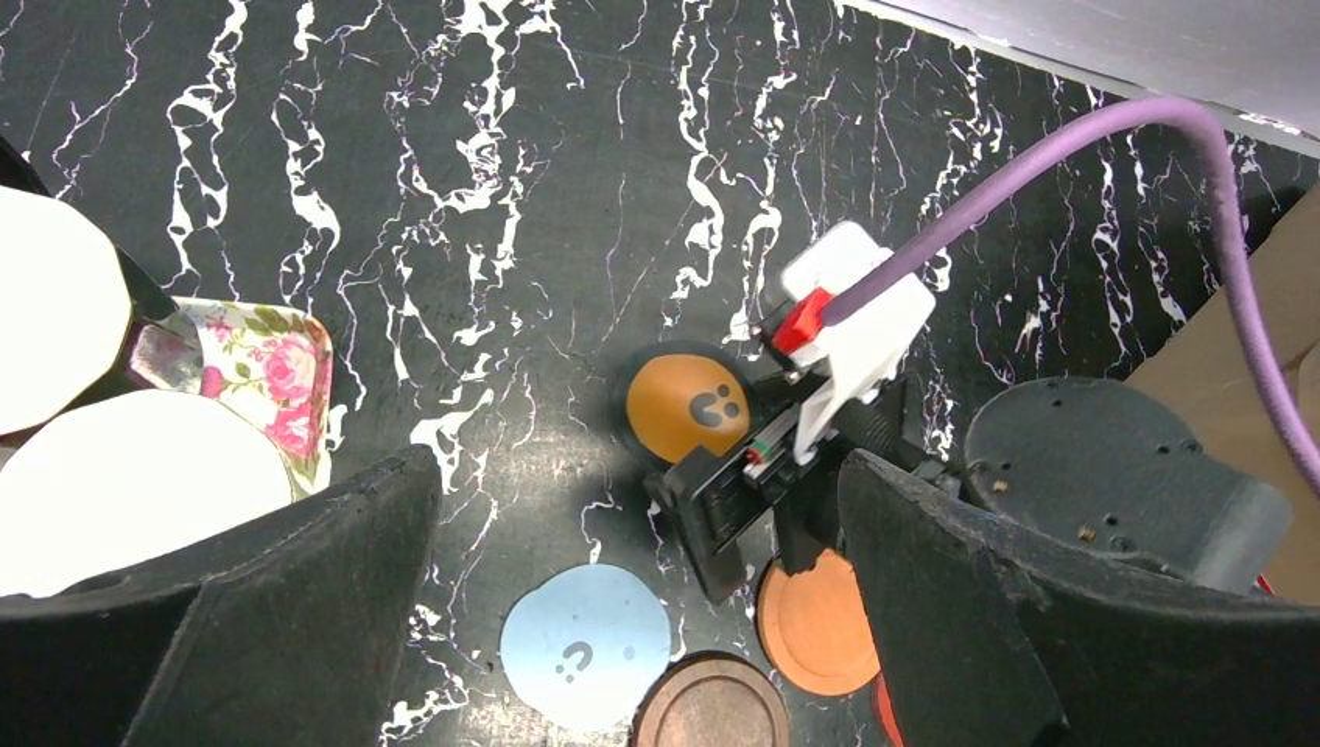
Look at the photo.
State whether the grey-blue coaster at (x=584, y=638) lies to the right or left of the floral tray at (x=268, y=354) as seen in the image. Answer: right
Horizontal direction for moving the floral tray at (x=268, y=354) to the marked orange coaster at (x=813, y=626)? (left/right) Answer: right
The grey-blue coaster at (x=584, y=638) stays where it is. Does the floral tray at (x=268, y=354) need to move up or down in the image to get there? Answer: down
Is the grey-blue coaster at (x=584, y=638) too wide for gripper fingers that max out at 10 cm? Answer yes or no. Answer: No
Which direction on screen, down or up, brings the marked orange coaster at (x=813, y=626) to the floral tray at (x=268, y=354)? Answer: up
